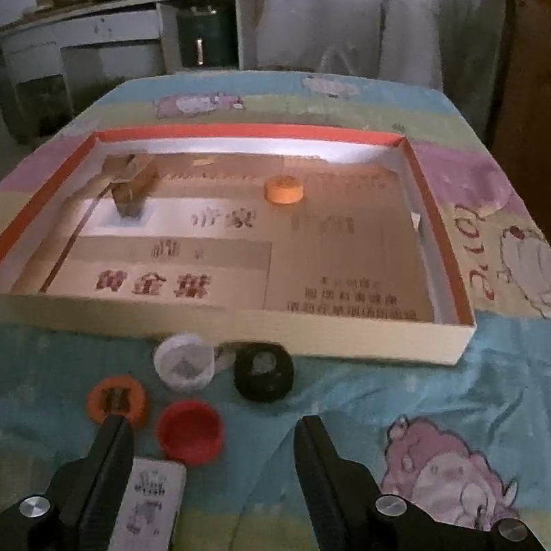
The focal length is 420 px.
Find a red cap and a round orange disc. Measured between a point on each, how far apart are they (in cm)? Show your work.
Red cap: at (188, 428), depth ~ 18.7 cm
Round orange disc: at (120, 395), depth ~ 19.9 cm
Offset in the image plane ~ 3.6 cm
Depth offset = 19.9 - 18.7 = 1.2 cm
Distance = sqrt(offset in the image plane**2 + depth offset**2) = sqrt(3.6**2 + 1.2**2) = 3.8 cm
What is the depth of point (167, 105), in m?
0.511
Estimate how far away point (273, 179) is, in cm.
31.0
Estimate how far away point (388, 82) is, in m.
0.556
